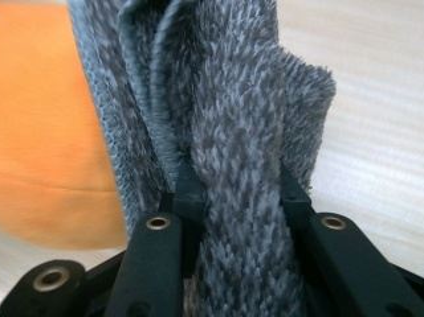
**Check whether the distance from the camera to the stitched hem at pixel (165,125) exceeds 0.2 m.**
no

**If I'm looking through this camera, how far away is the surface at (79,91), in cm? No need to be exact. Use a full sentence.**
The surface at (79,91) appears at a camera distance of 10 cm.

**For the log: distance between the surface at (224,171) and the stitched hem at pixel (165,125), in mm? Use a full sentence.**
A straight line from the surface at (224,171) to the stitched hem at pixel (165,125) would be 28 mm long.

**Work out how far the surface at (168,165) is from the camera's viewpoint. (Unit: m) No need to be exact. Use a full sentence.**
The distance from the camera to the surface at (168,165) is 0.09 m.

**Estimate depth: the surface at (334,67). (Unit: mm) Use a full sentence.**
In camera coordinates, the surface at (334,67) has a depth of 229 mm.

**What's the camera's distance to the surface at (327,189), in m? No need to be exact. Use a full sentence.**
From where the picture was taken, the surface at (327,189) is about 0.18 m away.

